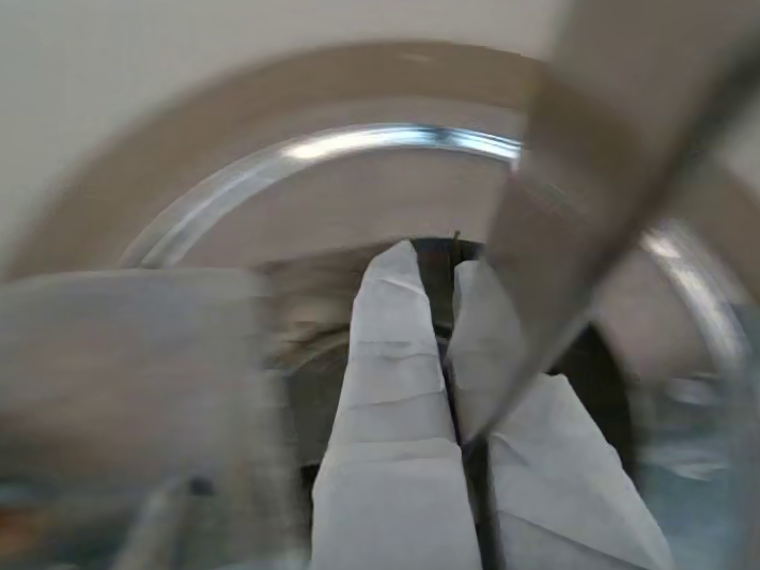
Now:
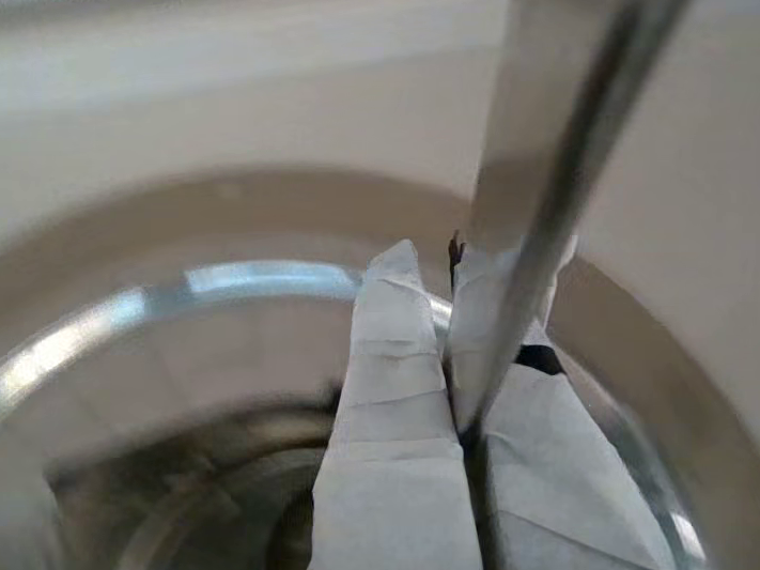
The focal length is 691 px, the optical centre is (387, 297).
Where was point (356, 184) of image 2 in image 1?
[533, 71]
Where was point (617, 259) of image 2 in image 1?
[755, 169]
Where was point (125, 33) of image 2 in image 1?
out of view
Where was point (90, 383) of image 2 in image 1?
[293, 205]
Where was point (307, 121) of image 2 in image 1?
[491, 9]
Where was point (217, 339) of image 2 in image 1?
[402, 185]
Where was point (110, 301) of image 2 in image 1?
[318, 138]
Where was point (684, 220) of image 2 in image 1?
out of view
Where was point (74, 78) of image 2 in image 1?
out of view
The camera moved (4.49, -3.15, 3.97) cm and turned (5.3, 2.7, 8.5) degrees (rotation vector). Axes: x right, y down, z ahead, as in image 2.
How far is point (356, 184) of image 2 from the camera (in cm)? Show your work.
Match in image 1: (533, 71)
Lens distortion: small
Without the rotation = (533, 71) rotated by (-5.3, -2.7, -8.5) degrees = (467, 125)
Parallax in x = 467 - 356 = 111 px
Pixels from centre = 467 - 387 = 80 px
Depth = (focal length × move right - pixels from centre × move ahead) / parallax = (691 × 4.49 - 80 × 3.97) / 111 = (3102.59 - 317.6) / 111 = 2784.99 / 111 = 25.1 cm
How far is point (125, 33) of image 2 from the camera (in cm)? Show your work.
Match in image 1: out of view, so can't triangulate
Depth ≈ 25.3 cm
